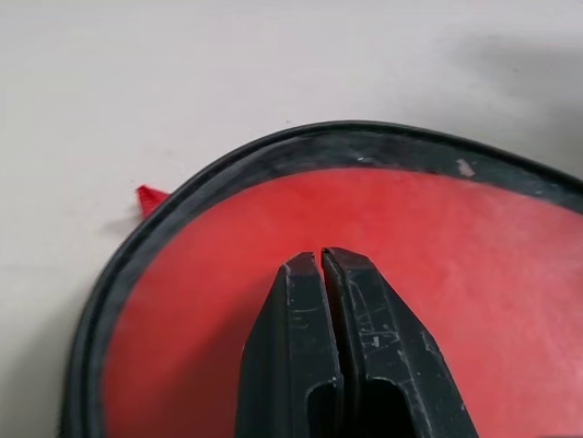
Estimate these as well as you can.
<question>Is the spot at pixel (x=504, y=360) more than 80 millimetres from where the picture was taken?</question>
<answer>Yep.</answer>
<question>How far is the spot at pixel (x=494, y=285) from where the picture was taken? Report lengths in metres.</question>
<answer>Approx. 0.124 metres.</answer>
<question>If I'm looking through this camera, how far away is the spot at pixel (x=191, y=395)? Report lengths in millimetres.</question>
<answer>Approx. 88 millimetres.</answer>
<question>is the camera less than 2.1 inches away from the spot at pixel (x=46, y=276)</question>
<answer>Nope.</answer>
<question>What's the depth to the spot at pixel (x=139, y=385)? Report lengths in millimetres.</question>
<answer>Approx. 87 millimetres.</answer>
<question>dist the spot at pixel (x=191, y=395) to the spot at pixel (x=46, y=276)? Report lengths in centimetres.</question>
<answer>Approx. 5.6 centimetres.</answer>
